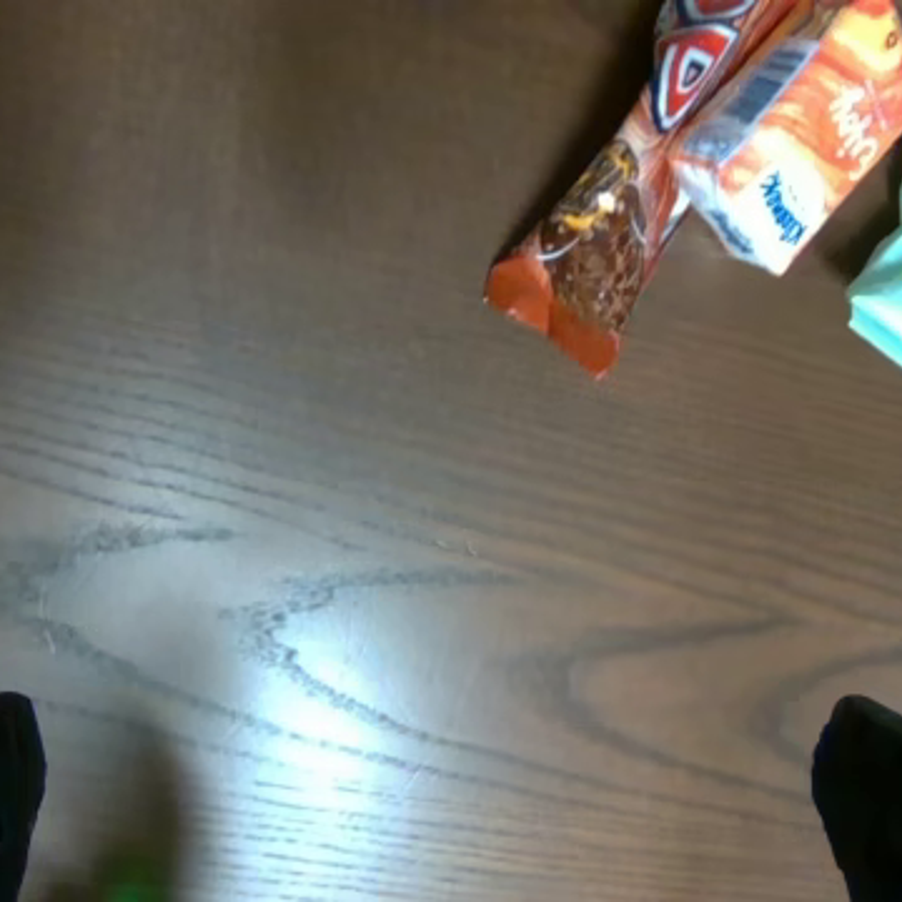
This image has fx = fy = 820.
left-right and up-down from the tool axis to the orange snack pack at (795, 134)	Right: 11 cm / up: 5 cm.
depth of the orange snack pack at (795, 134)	24 cm.
